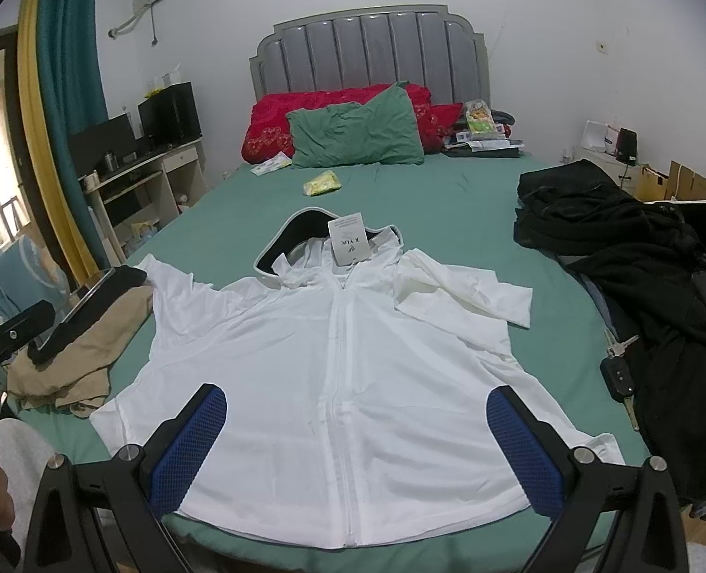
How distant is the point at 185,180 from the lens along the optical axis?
187.4 cm

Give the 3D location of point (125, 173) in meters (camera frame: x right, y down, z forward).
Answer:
(-1.377, -0.698, 1.399)

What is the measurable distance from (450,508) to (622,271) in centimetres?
41.4

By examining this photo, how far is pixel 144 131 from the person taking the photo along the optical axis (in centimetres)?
160.9

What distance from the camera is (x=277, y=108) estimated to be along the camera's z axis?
142.4cm

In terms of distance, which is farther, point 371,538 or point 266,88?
point 266,88

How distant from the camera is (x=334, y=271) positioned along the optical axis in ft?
1.753

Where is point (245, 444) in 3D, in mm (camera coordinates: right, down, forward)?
(-115, 166, 282)

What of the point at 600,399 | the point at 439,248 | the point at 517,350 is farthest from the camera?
the point at 439,248

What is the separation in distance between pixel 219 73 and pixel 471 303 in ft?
7.019

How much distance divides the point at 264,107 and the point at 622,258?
1.713 m

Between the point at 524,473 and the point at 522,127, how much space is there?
2.155 m

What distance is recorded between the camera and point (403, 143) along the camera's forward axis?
43.30 inches

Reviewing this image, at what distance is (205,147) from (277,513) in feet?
7.560

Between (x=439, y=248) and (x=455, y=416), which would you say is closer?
(x=455, y=416)

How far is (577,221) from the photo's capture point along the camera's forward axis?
17.33 inches

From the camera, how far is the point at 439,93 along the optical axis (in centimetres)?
152.6

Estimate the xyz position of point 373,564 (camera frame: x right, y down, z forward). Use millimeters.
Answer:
(15, 228, 175)

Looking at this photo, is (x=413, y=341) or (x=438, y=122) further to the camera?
(x=438, y=122)

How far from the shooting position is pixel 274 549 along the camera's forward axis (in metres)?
0.191

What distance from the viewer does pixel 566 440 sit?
0.217 m

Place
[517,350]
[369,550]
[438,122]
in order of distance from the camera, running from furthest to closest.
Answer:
1. [438,122]
2. [517,350]
3. [369,550]

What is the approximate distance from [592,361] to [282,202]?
0.892m
